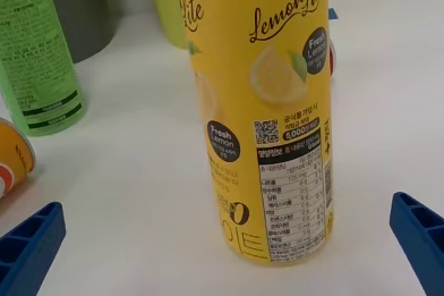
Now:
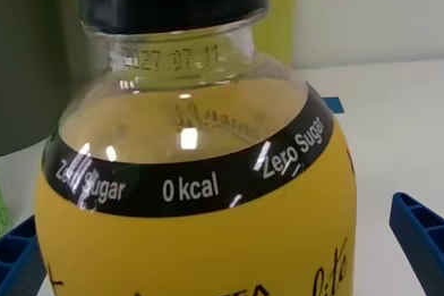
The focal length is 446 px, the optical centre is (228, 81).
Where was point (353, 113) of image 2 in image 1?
[346, 18]
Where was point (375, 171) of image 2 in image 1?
[362, 53]
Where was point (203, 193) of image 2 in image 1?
out of view
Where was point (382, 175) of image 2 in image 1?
[367, 55]
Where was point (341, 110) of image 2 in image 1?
[335, 16]
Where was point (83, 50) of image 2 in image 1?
out of view
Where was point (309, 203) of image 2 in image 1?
out of view
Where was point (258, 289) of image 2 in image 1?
out of view
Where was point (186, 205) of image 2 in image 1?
out of view
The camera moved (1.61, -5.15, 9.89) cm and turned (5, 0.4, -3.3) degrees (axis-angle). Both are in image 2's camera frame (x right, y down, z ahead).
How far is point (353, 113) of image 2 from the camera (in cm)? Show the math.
Match in image 1: (346, 18)
Lens distortion: small
Corrected for the turn = (346, 18) rotated by (-5, -0.4, 3.3) degrees = (344, 64)
Disparity in y = 64 - 113 = -49 px
Pixels from centre = 64 - 81 = -17 px
Depth = (focal length * move down - pixels from centre * move ahead) / disparity = (446 * (-5.15) - (-17) * 9.89) / (-49) = (-2296.9 - (-168.13)) / (-49) = -2128.77 / (-49) = 43.4 cm
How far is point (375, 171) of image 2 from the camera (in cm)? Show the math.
Match in image 1: (362, 53)
Lens distortion: small
Corrected for the turn = (362, 53) rotated by (-5, -0.4, 3.3) degrees = (359, 100)
Disparity in y = 100 - 171 = -71 px
Pixels from centre = 100 - 81 = 19 px
Depth = (focal length * move down - pixels from centre * move ahead) / disparity = (446 * (-5.15) - 19 * 9.89) / (-71) = (-2296.9 - 187.91) / (-71) = -2484.81 / (-71) = 35.0 cm
